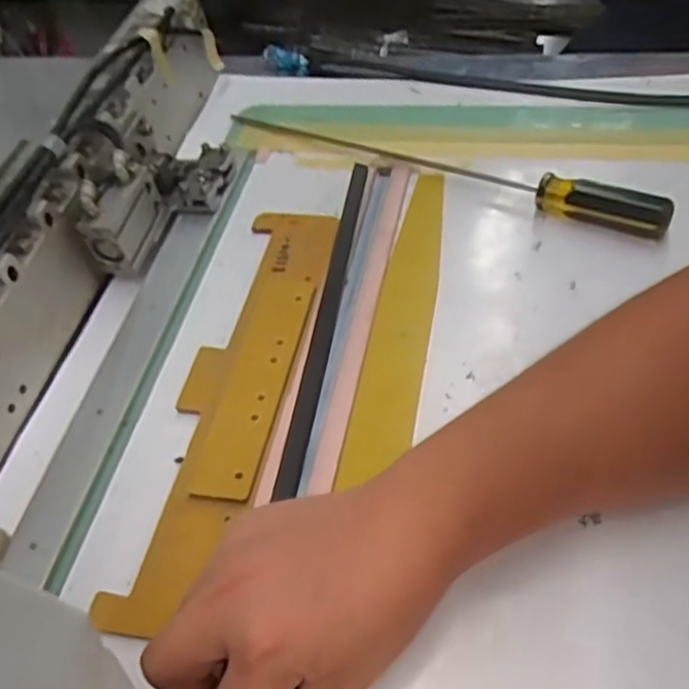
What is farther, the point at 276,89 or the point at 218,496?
the point at 276,89

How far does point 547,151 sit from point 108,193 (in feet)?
1.09

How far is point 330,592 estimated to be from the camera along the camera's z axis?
23.2 cm

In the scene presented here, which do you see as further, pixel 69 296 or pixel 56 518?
pixel 69 296

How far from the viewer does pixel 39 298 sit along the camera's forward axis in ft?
1.41

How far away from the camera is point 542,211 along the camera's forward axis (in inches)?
19.19

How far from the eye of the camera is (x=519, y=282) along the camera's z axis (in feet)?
1.46

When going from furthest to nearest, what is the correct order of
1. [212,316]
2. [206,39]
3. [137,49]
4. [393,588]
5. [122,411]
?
[206,39]
[137,49]
[212,316]
[122,411]
[393,588]

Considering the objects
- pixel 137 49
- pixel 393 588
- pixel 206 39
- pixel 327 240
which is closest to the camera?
pixel 393 588

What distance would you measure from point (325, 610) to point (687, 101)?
1.728 feet

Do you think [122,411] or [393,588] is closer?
[393,588]

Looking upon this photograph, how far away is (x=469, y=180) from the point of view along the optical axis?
520mm

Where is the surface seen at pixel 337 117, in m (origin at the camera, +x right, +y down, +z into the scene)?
(-0.003, -0.190, 0.601)

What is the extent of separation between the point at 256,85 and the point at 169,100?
0.10 meters

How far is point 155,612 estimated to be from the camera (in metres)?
0.32

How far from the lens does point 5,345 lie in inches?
15.82

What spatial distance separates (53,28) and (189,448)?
1485 mm

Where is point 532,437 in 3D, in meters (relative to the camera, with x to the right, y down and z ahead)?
(0.083, 0.042, 0.274)

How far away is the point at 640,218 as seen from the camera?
0.45m

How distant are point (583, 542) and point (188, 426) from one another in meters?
0.24

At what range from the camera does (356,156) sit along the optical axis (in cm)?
55.9

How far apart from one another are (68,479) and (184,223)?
229 mm

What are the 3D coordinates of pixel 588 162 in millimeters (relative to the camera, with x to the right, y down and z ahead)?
(194, -139, 525)
